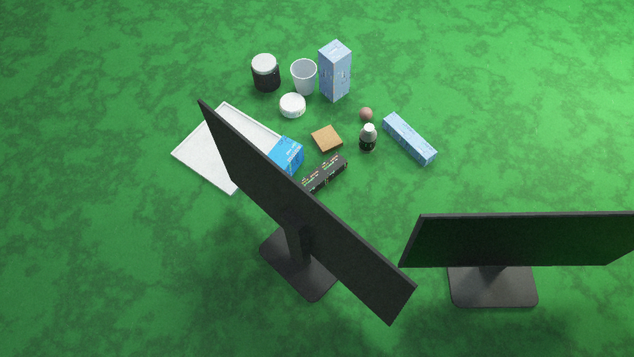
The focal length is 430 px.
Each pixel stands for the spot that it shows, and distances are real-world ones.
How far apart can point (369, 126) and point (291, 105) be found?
0.906ft

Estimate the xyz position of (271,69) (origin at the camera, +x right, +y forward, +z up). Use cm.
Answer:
(-14.4, 137.0, 34.5)

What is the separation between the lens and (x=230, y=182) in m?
1.29

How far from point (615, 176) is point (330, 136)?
843 mm

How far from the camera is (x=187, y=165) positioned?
131.5 centimetres

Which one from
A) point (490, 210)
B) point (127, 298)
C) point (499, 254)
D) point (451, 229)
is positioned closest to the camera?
point (451, 229)

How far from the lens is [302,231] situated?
3.076ft

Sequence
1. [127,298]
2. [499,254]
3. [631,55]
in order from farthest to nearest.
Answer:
[631,55] → [127,298] → [499,254]

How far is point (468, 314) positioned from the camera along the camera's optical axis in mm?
1097

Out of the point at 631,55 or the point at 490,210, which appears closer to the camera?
the point at 490,210

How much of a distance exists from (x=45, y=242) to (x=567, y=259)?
4.471ft

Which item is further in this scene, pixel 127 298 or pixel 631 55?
pixel 631 55

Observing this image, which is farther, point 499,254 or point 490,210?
point 490,210

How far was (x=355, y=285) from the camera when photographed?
3.219 feet

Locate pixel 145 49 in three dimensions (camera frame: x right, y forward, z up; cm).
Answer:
(-61.9, 156.8, 46.6)

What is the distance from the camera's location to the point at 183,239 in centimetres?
121.5

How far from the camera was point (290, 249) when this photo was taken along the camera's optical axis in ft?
3.66

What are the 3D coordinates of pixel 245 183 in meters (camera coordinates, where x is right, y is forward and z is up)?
(-0.183, 1.109, -0.014)

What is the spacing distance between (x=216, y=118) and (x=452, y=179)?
28.77 inches

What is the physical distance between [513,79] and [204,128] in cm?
103.1

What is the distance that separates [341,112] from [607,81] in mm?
890

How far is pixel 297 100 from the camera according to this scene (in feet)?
4.57

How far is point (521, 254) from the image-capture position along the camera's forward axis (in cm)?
98.1
